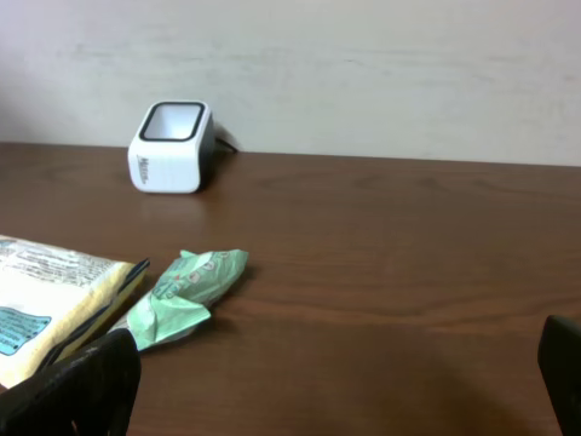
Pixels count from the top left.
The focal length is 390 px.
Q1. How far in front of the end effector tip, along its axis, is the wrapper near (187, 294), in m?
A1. about 0.170m

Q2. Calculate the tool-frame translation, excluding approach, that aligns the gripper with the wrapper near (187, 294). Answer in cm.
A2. left: 10.8cm; down: 10.4cm

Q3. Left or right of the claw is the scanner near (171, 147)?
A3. left

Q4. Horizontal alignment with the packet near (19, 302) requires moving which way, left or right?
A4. left

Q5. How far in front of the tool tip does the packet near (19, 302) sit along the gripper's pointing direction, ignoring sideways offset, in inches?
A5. about 6.2in

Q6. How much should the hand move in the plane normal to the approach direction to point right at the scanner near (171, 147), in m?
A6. left: 0.192m; down: 0.047m

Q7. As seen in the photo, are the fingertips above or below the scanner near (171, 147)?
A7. below

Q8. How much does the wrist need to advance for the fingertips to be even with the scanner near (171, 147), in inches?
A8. about 15.1in

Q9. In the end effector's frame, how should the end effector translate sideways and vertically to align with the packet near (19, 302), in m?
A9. left: 0.226m; down: 0.102m

